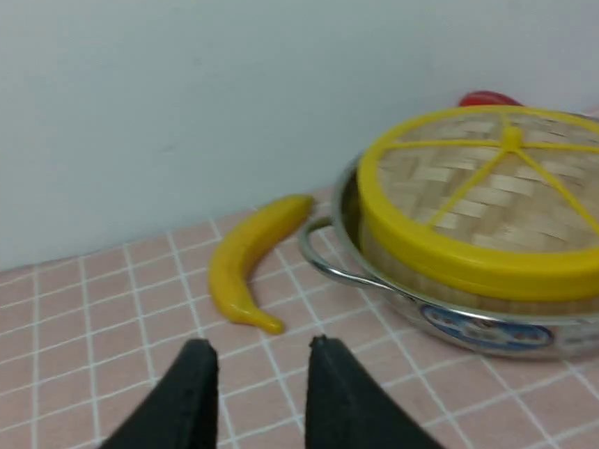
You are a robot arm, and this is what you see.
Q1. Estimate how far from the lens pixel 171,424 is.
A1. 8.2 cm

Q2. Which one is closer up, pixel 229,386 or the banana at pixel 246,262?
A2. pixel 229,386

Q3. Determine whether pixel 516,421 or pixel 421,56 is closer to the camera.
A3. pixel 516,421

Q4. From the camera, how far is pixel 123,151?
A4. 59.6 cm

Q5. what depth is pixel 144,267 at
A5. 60.6 cm

